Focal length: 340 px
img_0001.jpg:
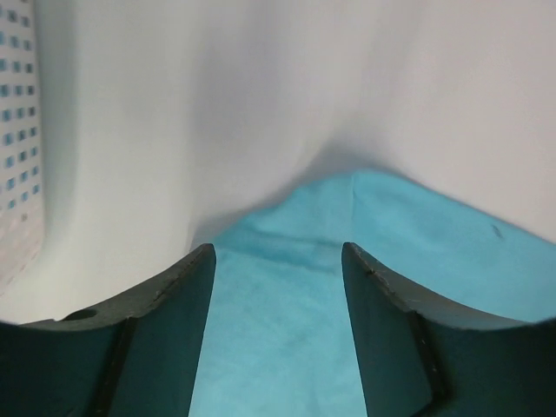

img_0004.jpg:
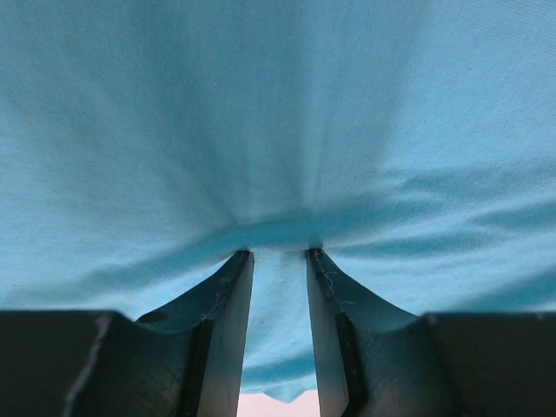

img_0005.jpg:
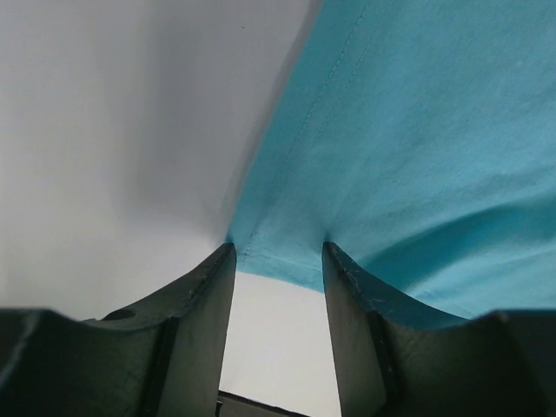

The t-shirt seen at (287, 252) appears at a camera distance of 153 millimetres.
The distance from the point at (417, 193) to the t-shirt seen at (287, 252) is 60 millimetres.
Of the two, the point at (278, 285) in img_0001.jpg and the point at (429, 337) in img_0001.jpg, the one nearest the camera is the point at (429, 337) in img_0001.jpg.
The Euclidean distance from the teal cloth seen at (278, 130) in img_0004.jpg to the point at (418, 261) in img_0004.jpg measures 100 millimetres.
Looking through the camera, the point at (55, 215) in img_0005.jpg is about 153 millimetres away.
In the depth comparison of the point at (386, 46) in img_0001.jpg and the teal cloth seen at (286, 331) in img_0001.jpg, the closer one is the point at (386, 46) in img_0001.jpg.
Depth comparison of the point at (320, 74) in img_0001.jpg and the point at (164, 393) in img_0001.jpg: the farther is the point at (320, 74) in img_0001.jpg.
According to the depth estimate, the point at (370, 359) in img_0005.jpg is 69 millimetres from the camera.
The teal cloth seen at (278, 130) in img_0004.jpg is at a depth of 108 millimetres.
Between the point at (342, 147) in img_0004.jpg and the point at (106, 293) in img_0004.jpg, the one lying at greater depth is the point at (106, 293) in img_0004.jpg.
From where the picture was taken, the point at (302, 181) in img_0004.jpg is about 124 millimetres away.
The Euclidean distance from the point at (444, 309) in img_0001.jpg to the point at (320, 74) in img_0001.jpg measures 153 millimetres.
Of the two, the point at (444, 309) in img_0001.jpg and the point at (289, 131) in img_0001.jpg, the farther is the point at (289, 131) in img_0001.jpg.
